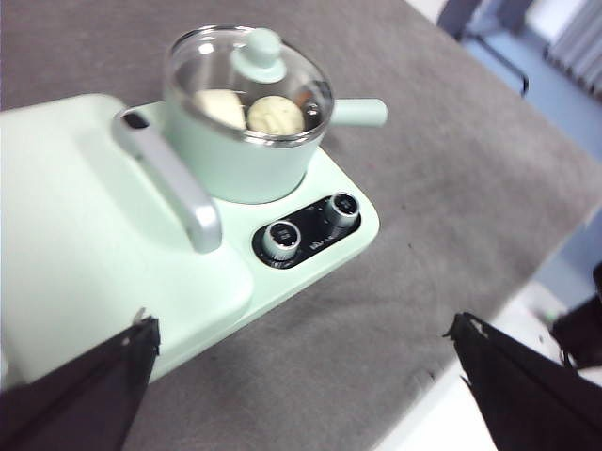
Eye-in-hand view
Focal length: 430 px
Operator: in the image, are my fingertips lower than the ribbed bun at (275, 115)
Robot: Yes
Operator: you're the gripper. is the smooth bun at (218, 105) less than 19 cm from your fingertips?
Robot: No
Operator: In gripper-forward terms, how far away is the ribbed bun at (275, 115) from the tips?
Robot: 29.2 cm
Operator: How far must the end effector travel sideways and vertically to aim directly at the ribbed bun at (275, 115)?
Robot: 3.1 cm left, then 3.0 cm up
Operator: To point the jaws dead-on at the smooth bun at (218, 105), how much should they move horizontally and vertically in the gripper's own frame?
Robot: 8.1 cm left, then 3.8 cm up
